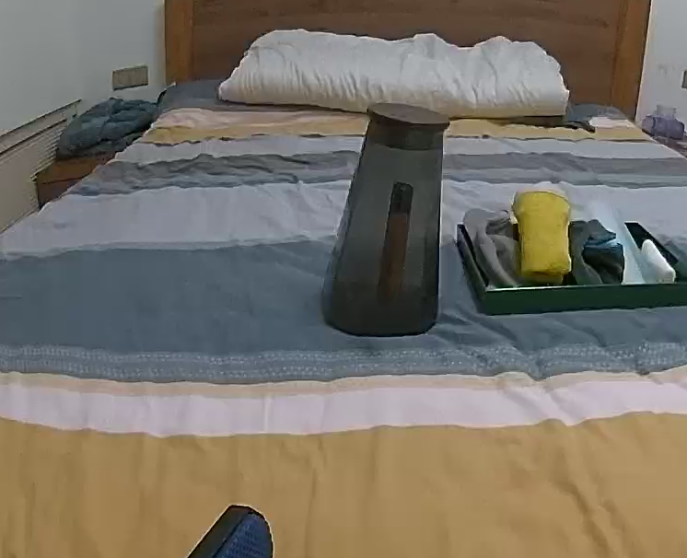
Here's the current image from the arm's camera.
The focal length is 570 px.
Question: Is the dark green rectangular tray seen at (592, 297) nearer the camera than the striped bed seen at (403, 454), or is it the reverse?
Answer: The striped bed.

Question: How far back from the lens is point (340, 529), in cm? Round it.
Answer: 40 centimeters.

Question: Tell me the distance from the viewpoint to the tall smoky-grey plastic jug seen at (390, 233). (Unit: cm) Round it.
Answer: 57 centimeters.

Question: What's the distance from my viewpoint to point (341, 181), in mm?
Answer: 1170 millimeters.

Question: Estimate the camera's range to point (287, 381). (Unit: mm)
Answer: 568 millimeters.

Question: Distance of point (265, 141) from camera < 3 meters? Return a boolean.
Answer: True

